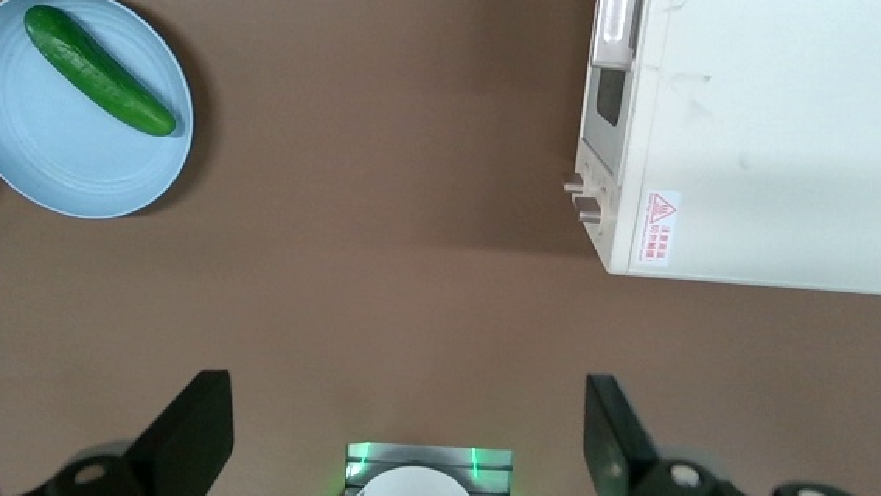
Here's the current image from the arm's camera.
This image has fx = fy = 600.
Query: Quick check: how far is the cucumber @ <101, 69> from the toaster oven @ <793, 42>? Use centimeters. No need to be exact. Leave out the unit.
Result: 57
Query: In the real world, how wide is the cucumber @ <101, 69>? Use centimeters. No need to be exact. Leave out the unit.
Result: 4
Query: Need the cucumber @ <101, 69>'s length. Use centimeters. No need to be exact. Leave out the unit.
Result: 16
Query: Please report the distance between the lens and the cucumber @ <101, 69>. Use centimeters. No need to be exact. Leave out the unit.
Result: 55
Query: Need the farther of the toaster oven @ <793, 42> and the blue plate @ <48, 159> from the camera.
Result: blue plate
